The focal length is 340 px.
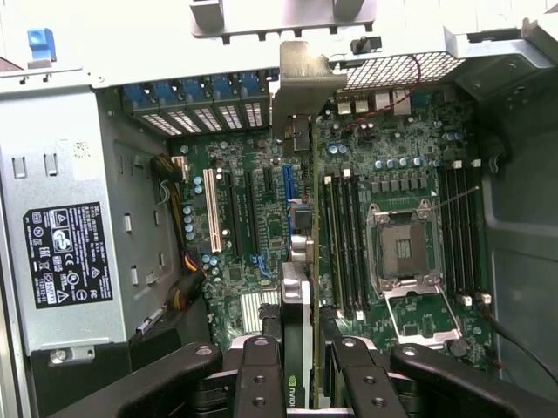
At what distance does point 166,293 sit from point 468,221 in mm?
320

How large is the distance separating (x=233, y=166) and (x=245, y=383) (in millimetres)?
299

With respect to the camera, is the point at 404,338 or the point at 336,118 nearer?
the point at 404,338

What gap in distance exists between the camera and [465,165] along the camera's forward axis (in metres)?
0.355

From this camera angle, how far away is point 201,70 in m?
0.214

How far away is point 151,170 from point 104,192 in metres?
0.092

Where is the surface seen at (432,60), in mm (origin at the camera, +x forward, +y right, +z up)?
(269, 122, 121)

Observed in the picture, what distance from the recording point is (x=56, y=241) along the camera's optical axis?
0.720ft

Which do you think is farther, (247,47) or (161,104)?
(161,104)

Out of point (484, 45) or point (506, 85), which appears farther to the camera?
point (506, 85)

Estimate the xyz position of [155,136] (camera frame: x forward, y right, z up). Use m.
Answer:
(0.325, -0.116, 0.073)

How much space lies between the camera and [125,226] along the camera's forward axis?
243 millimetres

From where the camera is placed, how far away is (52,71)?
0.712 ft

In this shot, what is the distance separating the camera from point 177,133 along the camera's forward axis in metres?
0.343

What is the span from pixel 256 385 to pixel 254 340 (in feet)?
0.094

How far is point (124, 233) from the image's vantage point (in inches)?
9.37

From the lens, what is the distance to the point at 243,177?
0.365 meters

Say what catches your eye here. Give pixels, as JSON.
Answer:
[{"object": "gpu", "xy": [301, 245]}]
